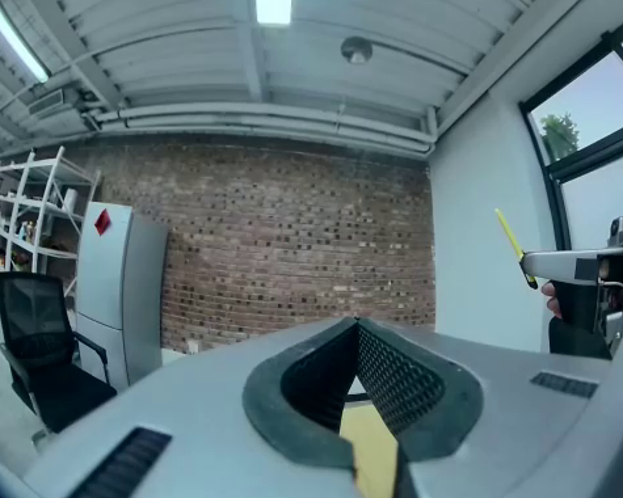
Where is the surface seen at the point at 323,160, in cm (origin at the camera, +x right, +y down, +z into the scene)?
(9.4, -85.6, 180.4)

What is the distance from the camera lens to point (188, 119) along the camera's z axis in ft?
4.923

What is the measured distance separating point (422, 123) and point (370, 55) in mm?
1162

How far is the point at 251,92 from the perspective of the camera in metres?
1.388

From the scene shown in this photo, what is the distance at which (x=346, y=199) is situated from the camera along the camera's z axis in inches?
70.07

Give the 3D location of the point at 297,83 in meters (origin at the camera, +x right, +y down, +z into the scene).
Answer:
(-0.196, -1.468, 1.438)

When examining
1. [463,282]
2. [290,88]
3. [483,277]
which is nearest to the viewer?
[483,277]

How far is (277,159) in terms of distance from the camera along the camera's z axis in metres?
1.785

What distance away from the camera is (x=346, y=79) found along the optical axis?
1318 mm

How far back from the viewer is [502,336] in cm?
90.7

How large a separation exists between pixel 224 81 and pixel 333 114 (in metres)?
1.114

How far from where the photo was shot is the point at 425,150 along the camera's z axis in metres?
1.576

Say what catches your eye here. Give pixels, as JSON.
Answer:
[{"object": "knife", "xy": [508, 233]}]

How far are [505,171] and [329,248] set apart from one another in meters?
1.518

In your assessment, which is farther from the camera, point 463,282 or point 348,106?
point 348,106

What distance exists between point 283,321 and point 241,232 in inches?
32.56

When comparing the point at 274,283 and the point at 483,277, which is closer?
the point at 483,277

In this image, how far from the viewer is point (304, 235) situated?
5.699ft
